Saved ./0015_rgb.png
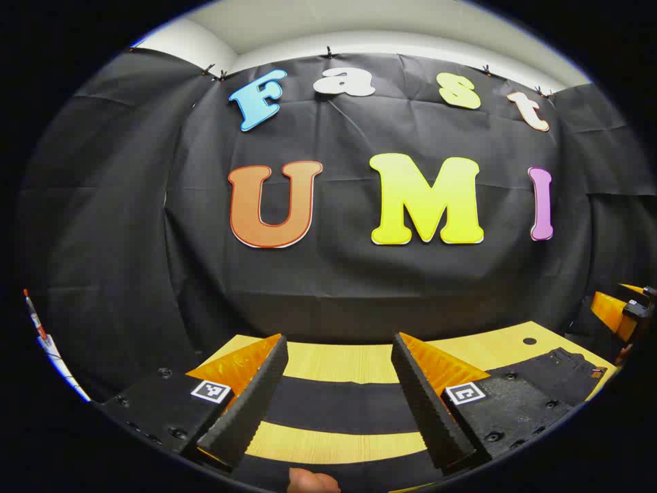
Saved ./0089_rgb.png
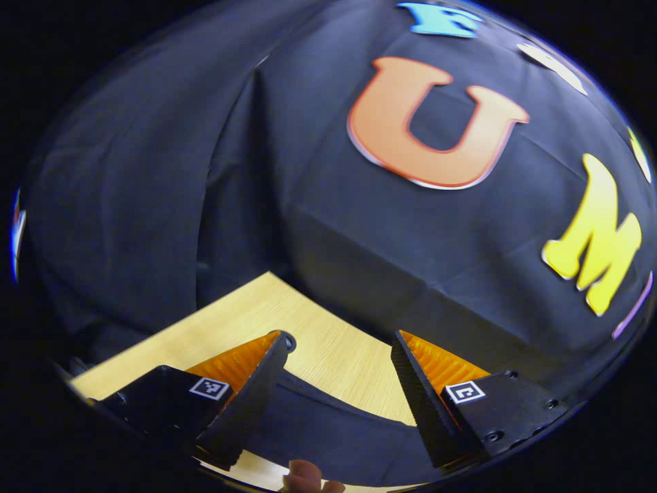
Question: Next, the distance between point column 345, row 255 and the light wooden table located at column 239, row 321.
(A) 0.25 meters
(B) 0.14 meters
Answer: (A) 0.25 meters

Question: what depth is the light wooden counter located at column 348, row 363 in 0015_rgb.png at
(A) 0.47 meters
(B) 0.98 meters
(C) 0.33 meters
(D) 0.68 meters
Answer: (A) 0.47 meters

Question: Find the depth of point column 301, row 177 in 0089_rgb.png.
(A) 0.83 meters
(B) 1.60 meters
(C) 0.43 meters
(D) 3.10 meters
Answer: (C) 0.43 meters

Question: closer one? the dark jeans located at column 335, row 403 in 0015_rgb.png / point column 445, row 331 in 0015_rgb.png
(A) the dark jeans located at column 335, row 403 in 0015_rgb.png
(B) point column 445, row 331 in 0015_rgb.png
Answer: (A) the dark jeans located at column 335, row 403 in 0015_rgb.png

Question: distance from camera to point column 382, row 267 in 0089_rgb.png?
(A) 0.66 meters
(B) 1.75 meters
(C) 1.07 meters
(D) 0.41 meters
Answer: (D) 0.41 meters

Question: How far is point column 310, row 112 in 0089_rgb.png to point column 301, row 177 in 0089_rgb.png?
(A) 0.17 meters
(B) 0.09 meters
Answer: (A) 0.17 meters

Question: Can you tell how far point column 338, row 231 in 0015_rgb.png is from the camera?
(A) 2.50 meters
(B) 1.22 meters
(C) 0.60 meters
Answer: (C) 0.60 meters

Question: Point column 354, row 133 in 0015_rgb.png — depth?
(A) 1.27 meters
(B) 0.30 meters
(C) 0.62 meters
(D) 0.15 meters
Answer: (C) 0.62 meters

